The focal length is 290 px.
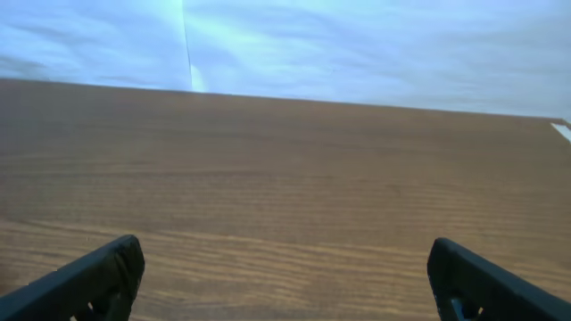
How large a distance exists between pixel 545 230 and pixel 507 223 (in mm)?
42

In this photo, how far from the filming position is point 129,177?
0.392 metres

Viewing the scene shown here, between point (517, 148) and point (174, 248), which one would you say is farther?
point (517, 148)

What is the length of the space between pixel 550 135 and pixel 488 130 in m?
0.114

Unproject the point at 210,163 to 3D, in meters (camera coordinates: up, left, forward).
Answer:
(0.000, 0.108, 0.426)

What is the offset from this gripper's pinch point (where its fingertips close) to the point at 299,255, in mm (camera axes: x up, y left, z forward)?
(-64, -15, 202)

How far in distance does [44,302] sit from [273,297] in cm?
22.3

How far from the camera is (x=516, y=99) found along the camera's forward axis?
1.951ft

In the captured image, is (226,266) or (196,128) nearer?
(226,266)

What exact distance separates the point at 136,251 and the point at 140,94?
600mm

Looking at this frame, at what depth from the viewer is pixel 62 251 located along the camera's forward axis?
28.9 cm

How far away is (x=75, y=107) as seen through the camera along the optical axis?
551 millimetres

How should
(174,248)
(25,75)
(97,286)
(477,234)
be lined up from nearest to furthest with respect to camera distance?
(97,286) → (174,248) → (477,234) → (25,75)

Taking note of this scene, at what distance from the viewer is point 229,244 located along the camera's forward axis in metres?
0.308

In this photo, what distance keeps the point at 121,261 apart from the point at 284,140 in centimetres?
41.1

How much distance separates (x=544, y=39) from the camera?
1.719 ft

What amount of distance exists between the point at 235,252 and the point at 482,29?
572 mm

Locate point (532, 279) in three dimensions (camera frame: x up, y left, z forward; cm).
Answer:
(-11.6, -24.9, 29.1)

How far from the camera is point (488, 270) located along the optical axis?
7.6 centimetres

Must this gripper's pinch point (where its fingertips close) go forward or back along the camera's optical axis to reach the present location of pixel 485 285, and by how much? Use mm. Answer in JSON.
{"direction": "back", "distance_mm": 27}

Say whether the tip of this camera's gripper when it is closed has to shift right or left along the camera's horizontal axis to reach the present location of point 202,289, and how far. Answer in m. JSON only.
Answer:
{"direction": "left", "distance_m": 0.074}

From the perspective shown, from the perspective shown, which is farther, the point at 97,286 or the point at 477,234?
the point at 477,234

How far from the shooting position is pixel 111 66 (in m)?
0.616

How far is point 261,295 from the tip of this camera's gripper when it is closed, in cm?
18.8

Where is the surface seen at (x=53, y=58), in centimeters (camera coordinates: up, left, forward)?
(22.3, 48.8, 61.4)

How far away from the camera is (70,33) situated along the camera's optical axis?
0.582 metres

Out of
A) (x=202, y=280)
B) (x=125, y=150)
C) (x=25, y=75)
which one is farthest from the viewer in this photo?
(x=25, y=75)
